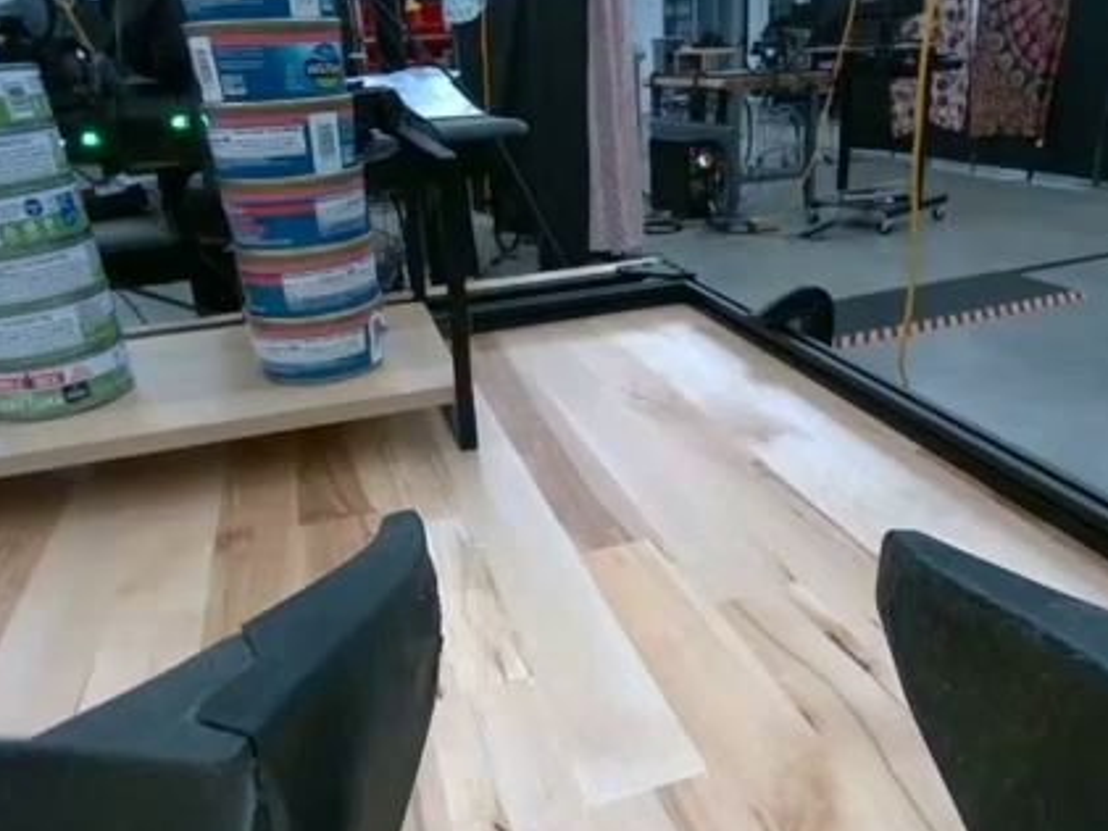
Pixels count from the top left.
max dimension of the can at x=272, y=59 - 8 centimeters
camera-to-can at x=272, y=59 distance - 45 centimeters
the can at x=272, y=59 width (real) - 4 centimeters
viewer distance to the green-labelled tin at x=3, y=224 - 45 centimeters
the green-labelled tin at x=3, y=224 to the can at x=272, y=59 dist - 17 centimeters
